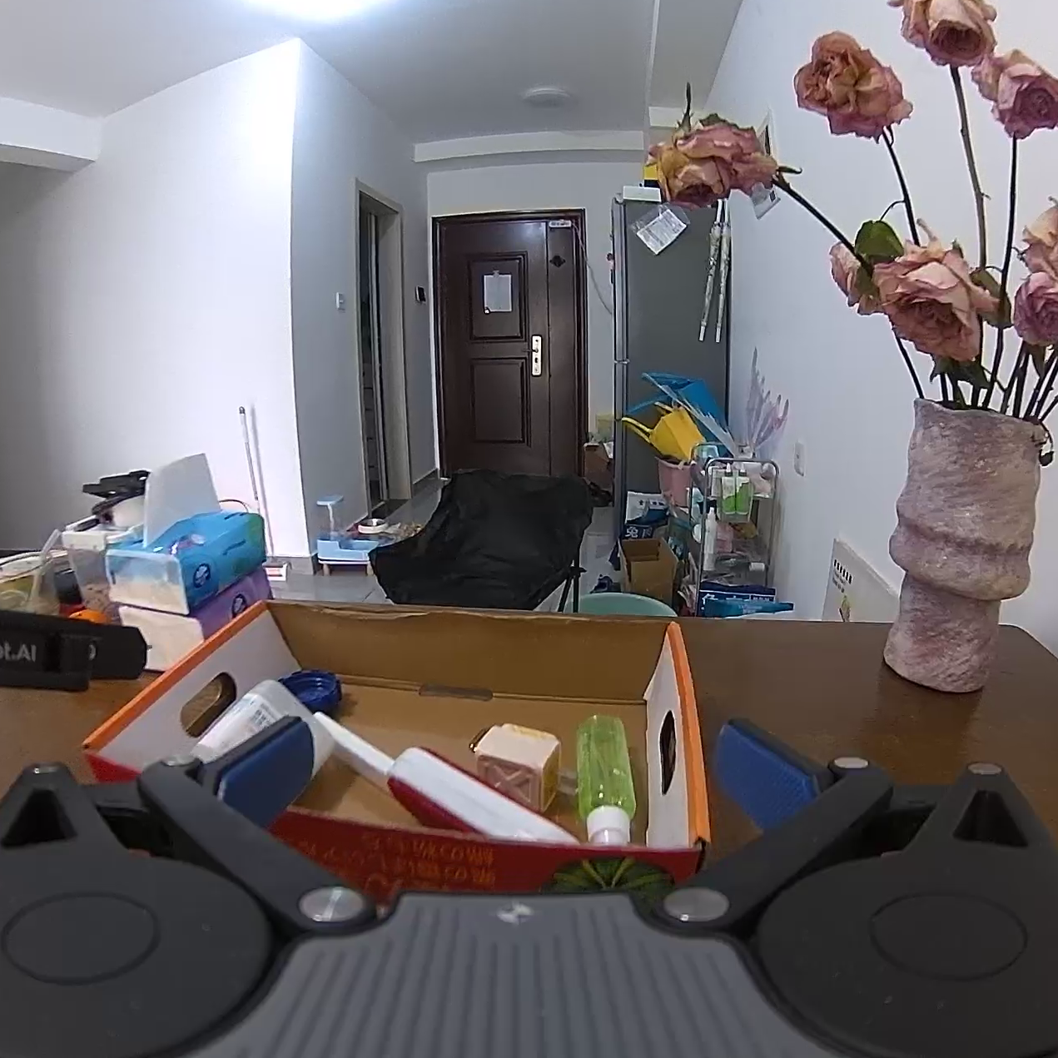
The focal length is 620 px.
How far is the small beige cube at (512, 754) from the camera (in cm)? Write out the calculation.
Actual span ≈ 5.2 cm
Opposite edges: (479, 736), (557, 779)
Apparent span = sqrt((557 - 479)^2 + (779 - 736)^2) = 89 px
Depth = focal length * actual span / apparent span = 620 * 5.2 / 89 = 36.2 cm
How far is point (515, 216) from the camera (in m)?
4.109
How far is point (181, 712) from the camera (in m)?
0.362
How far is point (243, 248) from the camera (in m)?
2.403
